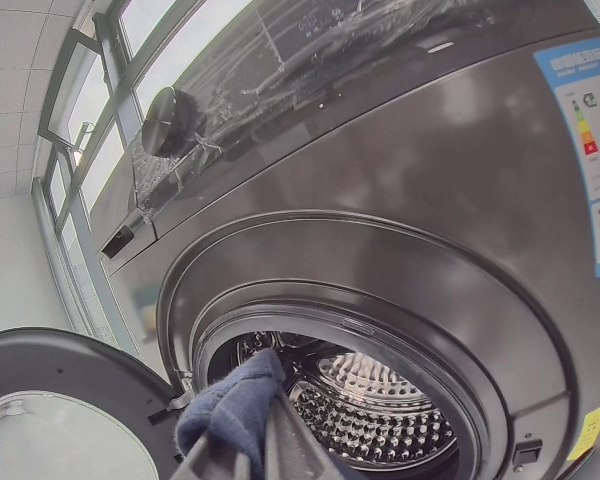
<question>Of point <254, 31> and point <96, 457>, which lies nearer to the camera? Tell me briefly.</question>
<answer>Should be point <254, 31>.</answer>
<question>Give me the depth of point <314, 130>. Tell me briefly.</question>
<answer>I'd say 13.2cm.</answer>
<question>What's the camera depth reading for point <371, 229>? Tell me briefly.</question>
<answer>13.5cm, roughly.</answer>
